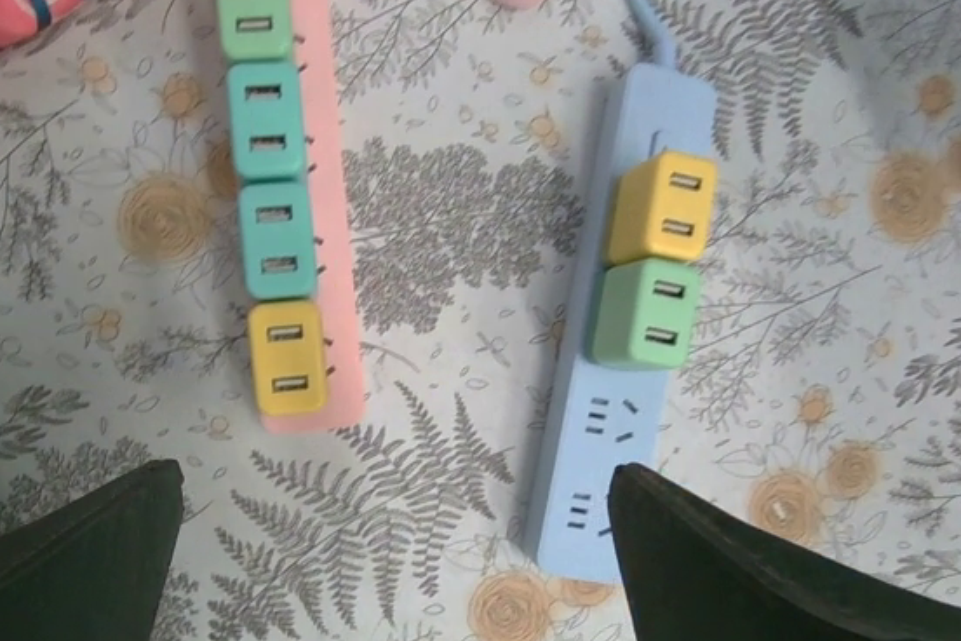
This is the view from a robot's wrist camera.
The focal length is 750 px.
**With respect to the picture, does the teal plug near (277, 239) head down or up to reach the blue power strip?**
down

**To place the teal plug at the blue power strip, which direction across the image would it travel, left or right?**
right

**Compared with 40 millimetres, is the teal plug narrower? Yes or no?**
yes

